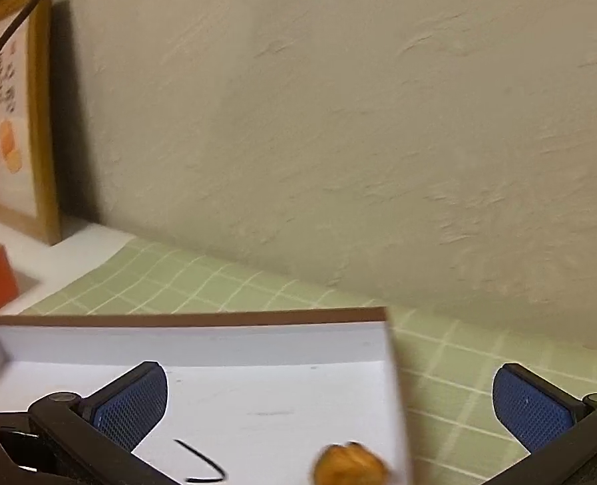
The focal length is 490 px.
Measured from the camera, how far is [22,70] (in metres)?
0.556

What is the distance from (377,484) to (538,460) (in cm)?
18.6

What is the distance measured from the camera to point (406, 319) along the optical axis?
38.7cm

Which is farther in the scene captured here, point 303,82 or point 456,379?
point 303,82

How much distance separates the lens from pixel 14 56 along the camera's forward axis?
1.869 ft

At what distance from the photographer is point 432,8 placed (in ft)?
1.039

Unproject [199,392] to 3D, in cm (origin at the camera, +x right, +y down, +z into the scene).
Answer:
(-6.9, 10.3, 33.0)

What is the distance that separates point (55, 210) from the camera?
1.957ft

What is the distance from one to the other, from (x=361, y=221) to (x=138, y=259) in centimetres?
25.2

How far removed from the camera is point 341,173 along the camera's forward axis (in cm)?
41.7

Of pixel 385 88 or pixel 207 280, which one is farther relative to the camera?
pixel 207 280

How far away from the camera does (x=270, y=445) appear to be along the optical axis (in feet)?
0.928

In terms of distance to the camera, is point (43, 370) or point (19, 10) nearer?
point (43, 370)

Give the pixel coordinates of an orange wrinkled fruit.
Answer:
(351,474)

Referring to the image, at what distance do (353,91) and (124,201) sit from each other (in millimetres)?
362

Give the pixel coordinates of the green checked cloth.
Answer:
[454, 392]

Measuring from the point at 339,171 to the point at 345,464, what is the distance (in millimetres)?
255

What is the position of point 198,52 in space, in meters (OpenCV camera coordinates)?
(-0.099, -0.184, 0.453)

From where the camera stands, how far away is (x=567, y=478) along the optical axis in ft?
0.198
